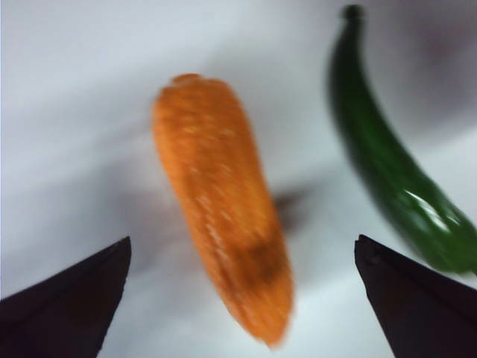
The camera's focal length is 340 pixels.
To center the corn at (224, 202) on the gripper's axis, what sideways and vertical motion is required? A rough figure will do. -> left by 0.01 m and up by 0.01 m
